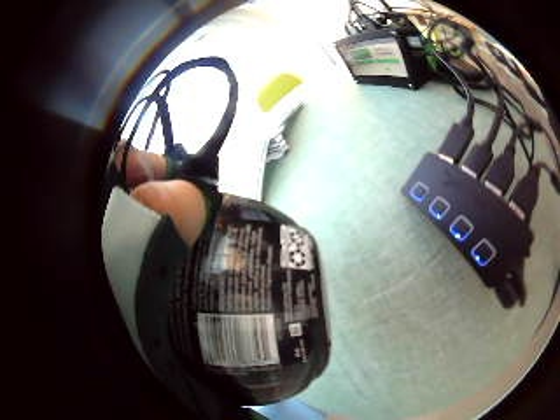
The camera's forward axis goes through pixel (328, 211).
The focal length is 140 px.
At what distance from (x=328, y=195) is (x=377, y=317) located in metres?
0.135

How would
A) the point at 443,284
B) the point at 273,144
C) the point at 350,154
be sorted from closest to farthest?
the point at 443,284 < the point at 350,154 < the point at 273,144

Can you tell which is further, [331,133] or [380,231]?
[331,133]

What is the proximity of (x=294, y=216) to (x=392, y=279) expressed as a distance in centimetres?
13.4

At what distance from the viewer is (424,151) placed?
0.114 m

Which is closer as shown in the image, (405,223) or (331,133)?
(405,223)

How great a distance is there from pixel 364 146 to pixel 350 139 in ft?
0.091

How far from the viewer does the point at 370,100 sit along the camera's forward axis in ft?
0.599

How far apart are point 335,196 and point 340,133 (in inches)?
4.01

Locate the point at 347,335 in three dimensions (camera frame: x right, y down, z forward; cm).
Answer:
(1.8, 11.7, 10.2)

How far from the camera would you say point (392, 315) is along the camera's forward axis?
3.52 inches

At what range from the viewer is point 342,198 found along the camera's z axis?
5.96 inches

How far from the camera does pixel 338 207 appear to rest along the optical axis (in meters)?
0.151

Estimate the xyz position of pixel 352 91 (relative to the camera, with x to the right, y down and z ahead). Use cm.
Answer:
(4.9, -24.3, 22.0)

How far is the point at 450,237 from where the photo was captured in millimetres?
70

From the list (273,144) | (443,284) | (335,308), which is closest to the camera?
(443,284)

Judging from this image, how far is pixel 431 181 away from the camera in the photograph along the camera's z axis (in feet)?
0.281

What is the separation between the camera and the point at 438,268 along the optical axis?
0.274ft

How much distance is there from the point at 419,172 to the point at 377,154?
61 millimetres

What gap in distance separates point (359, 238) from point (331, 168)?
9.4cm

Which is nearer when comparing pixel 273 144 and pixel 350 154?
pixel 350 154

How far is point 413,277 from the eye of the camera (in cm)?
9.2

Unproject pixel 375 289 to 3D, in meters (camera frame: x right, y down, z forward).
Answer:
(0.040, 0.066, 0.106)
